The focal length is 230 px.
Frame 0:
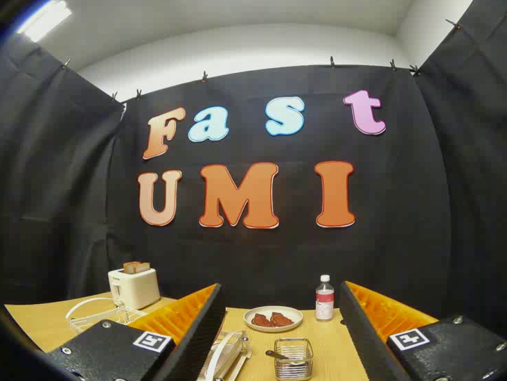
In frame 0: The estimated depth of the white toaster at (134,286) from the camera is six hundred thirty-nine millimetres.
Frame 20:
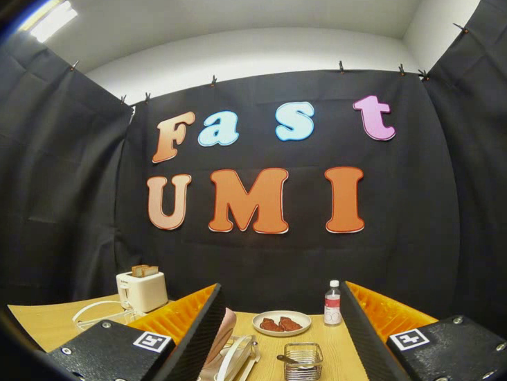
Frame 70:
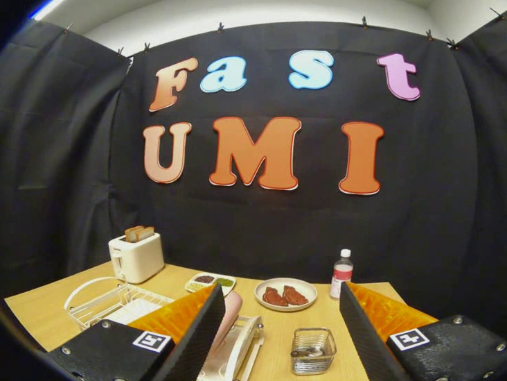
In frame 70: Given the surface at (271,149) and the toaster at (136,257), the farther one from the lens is the surface at (271,149).
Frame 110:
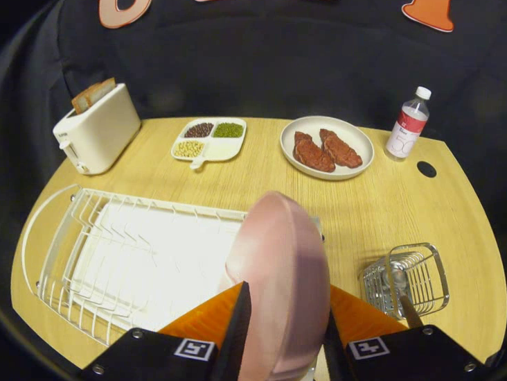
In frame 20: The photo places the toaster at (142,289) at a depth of six hundred forty-four millimetres.
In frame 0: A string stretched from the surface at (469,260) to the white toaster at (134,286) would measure one thousand two hundred thirty-one millimetres.
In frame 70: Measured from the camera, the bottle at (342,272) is five hundred sixty-nine millimetres away.
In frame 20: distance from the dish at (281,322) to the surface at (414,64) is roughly two thousand one hundred thirty-eight millimetres
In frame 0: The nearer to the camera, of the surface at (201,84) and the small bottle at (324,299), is the small bottle at (324,299).
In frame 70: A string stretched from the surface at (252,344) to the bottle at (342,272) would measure three hundred forty-one millimetres.
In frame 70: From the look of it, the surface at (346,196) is seven hundred fifty millimetres from the camera.
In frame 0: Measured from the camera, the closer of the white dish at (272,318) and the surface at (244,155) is the white dish at (272,318).
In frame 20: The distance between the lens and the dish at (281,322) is six hundred fifteen millimetres.
